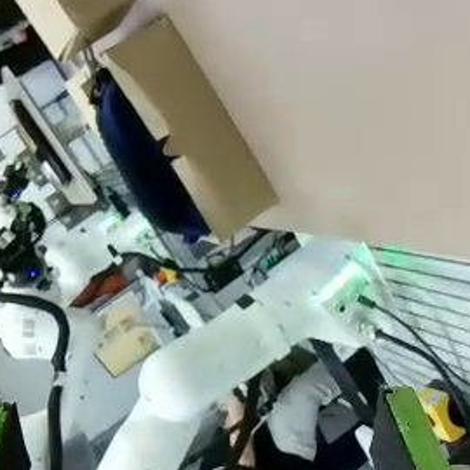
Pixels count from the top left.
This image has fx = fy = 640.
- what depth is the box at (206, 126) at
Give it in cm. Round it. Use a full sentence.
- The z-distance from the camera to the box at (206, 126) is 66 centimeters.
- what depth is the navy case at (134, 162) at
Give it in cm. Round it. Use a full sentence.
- From the viewpoint of this photo, the navy case at (134, 162) is 69 centimeters away.
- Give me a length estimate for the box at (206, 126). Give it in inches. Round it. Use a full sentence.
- The longest side of the box at (206, 126) is approximately 9 inches.
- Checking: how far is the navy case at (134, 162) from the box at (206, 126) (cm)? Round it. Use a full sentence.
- The vector from the navy case at (134, 162) to the box at (206, 126) has a length of 9 centimeters.
